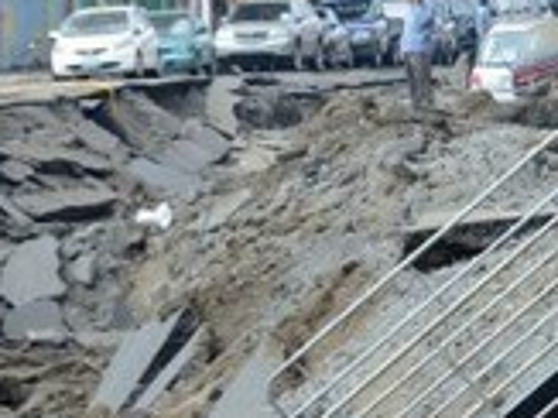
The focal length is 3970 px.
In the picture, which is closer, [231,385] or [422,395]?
[422,395]

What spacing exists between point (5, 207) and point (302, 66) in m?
36.2

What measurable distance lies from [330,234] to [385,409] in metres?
14.5

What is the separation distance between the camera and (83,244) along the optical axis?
1556 inches

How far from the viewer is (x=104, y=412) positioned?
24740 millimetres

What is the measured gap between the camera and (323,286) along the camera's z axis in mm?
24698

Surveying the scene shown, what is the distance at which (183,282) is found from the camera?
32.6 metres

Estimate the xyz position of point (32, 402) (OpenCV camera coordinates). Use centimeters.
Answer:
(-174, 137, 2822)

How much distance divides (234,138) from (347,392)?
1758 inches

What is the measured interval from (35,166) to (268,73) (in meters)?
28.7

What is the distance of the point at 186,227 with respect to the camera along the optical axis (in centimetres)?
3789

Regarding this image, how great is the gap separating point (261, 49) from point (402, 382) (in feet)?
208

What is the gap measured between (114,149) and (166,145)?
3.12 meters

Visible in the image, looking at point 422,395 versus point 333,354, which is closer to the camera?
point 422,395

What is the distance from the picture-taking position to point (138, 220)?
4059 centimetres

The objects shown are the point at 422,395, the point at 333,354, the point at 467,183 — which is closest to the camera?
the point at 422,395

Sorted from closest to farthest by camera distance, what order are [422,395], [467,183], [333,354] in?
[422,395]
[333,354]
[467,183]

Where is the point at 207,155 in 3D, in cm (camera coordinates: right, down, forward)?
(-99, -74, 5536)

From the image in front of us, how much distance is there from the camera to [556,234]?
1558 centimetres

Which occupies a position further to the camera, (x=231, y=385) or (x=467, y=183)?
(x=467, y=183)

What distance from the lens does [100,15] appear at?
6909 centimetres

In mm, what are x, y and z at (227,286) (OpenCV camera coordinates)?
(-364, 548, 28348)

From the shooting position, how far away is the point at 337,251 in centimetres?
2736
